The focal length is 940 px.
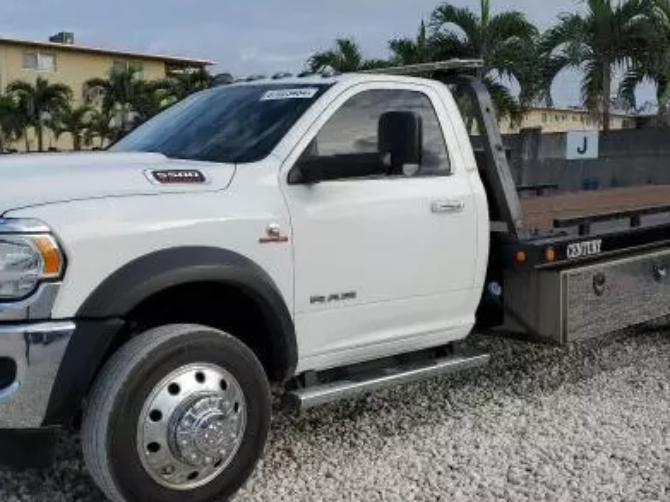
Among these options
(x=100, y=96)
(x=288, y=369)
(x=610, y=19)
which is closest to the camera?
(x=288, y=369)

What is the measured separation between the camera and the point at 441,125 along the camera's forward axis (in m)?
5.36

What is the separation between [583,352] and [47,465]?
14.6ft

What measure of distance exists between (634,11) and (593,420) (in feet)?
42.8

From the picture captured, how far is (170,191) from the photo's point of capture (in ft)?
13.5

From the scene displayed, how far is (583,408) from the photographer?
18.8 ft

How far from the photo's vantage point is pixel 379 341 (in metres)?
4.93

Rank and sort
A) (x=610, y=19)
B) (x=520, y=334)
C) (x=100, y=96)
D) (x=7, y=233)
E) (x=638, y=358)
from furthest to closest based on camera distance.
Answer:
(x=100, y=96)
(x=610, y=19)
(x=638, y=358)
(x=520, y=334)
(x=7, y=233)

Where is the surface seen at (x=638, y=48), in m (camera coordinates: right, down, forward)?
(5.43, -3.62, 17.02)

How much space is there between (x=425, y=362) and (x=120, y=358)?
1.94m

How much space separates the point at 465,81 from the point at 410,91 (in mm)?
535

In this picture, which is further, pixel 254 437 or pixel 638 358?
pixel 638 358

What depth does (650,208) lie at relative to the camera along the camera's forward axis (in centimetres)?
665

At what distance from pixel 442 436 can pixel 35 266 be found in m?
2.54

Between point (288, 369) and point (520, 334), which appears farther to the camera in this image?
point (520, 334)

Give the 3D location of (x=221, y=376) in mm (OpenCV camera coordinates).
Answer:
(-492, 545, 4095)

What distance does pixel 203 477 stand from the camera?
161 inches

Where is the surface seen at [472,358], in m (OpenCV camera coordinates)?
(0.78, 0.61, 5.33)

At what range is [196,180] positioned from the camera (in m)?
4.23

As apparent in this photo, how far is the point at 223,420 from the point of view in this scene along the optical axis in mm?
4074

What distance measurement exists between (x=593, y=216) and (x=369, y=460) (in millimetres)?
2325

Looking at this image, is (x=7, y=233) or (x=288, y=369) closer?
(x=7, y=233)

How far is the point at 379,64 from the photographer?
21.2m
